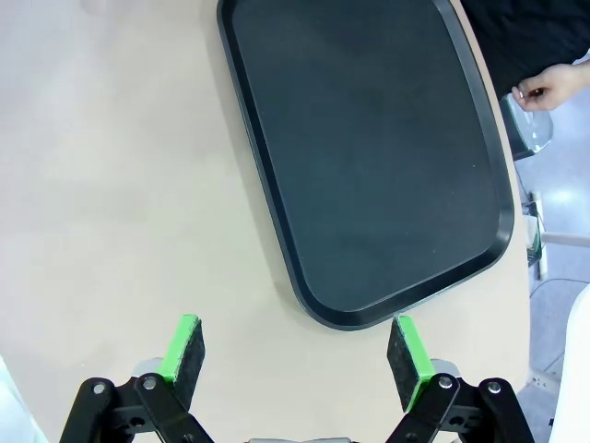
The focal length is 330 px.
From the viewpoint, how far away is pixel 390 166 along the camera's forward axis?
11.50 inches

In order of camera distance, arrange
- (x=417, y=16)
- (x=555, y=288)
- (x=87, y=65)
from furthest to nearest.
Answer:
(x=555, y=288) > (x=417, y=16) > (x=87, y=65)

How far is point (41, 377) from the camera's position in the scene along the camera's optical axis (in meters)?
0.227

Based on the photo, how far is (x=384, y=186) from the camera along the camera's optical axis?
29.1cm

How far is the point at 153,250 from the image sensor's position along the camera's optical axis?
0.823ft

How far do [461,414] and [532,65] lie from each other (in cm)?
49.6

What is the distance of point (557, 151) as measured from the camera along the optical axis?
1504 mm

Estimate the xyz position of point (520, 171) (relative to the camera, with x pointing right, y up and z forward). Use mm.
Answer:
(1148, 296, 1411)

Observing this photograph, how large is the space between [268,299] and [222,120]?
0.504 feet

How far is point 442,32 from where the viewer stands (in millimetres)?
302

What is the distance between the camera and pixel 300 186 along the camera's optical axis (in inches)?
10.73

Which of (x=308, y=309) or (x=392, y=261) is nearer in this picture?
(x=308, y=309)

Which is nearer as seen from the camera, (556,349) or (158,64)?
(158,64)

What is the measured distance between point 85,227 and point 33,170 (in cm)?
7.5

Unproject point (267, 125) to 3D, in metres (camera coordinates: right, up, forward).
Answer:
(-0.023, 0.085, 0.263)

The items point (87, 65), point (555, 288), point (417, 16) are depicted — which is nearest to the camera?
point (87, 65)

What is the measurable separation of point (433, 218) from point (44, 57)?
0.407 meters

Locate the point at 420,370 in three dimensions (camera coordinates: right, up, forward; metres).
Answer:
(0.040, -0.046, 0.096)

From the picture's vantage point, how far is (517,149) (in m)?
0.922

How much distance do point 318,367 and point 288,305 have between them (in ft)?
0.227

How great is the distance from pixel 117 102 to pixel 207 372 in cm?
24.3

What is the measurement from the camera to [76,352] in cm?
23.6

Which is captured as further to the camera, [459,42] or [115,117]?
[459,42]
